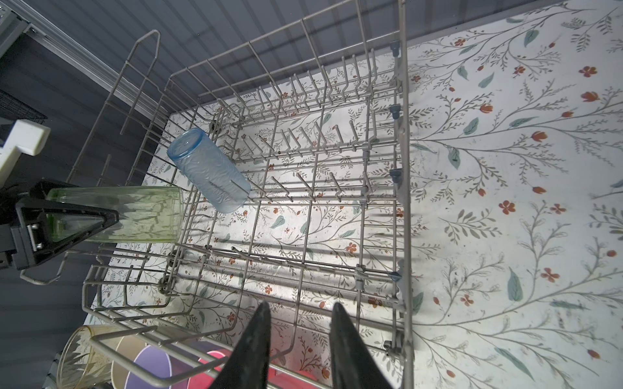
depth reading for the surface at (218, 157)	37.1 centimeters
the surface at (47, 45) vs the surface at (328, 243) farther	the surface at (47, 45)
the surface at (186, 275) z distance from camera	47.9 centimeters
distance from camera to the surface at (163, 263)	53.0 centimeters
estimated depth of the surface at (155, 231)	29.9 centimeters
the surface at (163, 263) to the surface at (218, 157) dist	33.2 centimeters
